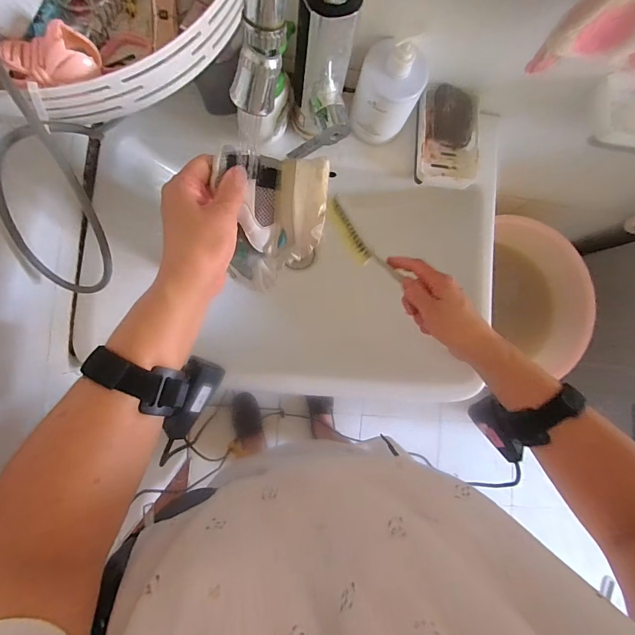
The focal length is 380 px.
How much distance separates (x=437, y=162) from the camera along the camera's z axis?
0.556 metres

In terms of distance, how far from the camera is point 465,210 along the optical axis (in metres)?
0.599

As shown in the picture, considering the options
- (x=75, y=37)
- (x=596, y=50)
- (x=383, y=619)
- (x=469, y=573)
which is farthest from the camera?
(x=596, y=50)

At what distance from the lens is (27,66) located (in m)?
0.301

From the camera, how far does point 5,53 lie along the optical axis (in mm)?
296

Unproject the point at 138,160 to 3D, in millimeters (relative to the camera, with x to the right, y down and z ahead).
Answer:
(-264, -231, 555)

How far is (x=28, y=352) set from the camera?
1.349 feet

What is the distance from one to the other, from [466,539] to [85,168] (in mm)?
604

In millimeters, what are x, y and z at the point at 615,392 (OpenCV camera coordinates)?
(967, 242, 1220)

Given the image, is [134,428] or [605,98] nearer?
[134,428]

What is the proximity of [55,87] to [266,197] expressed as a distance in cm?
19.0

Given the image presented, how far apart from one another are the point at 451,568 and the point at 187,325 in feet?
0.822

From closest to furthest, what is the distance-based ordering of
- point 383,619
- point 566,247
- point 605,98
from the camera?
point 383,619, point 605,98, point 566,247

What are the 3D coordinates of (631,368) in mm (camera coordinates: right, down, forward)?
(964, 156, 1155)

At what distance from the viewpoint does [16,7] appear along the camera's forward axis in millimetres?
294

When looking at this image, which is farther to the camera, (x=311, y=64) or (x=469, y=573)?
(x=311, y=64)

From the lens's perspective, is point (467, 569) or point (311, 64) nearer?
point (467, 569)

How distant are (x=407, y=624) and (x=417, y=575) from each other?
0.105 feet

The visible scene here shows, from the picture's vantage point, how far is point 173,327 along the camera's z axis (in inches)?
11.38

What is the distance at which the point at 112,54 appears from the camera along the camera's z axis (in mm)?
355

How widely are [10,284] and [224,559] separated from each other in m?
0.346

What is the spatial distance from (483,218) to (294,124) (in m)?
0.320

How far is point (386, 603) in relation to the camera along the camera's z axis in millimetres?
224
